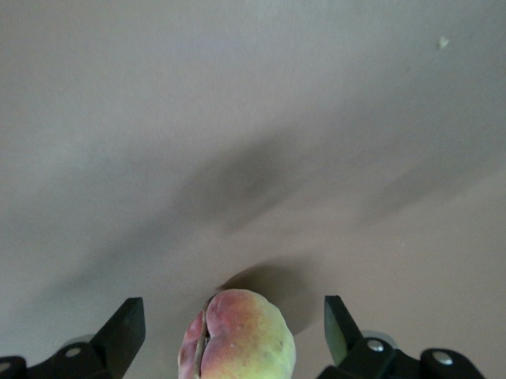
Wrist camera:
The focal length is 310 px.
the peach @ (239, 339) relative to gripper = right by 0.2 centimeters, down by 2.8 centimeters, forward by 1.0 centimeters
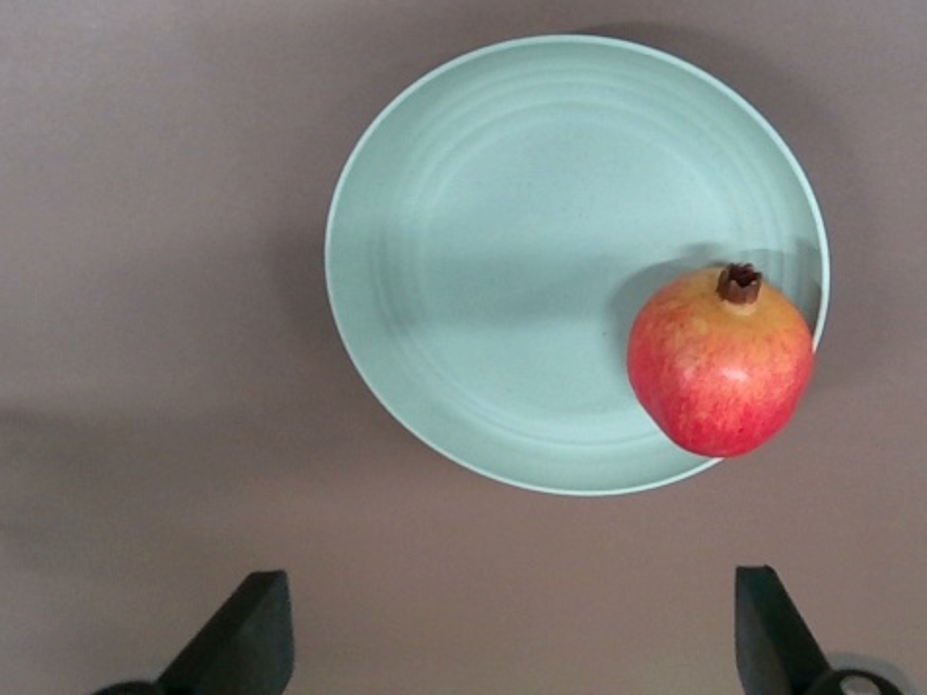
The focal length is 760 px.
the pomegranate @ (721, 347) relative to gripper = right by 7.3 centimeters, up by 2.9 centimeters, forward by 13.0 centimeters
